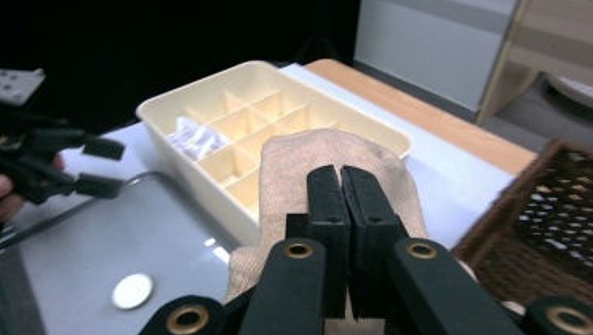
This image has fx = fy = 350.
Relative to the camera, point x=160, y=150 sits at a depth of forty-four centimetres.
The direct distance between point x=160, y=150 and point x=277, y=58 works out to one hundred twenty-four centimetres.
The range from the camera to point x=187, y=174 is thirty-nine centimetres.
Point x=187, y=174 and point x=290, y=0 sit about one hundred twenty-nine centimetres from each other.
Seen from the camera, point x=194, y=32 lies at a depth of one hundred twenty-four centimetres.
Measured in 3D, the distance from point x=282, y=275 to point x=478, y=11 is one hundred fifty-four centimetres.
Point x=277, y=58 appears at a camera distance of one hundred fifty-eight centimetres.
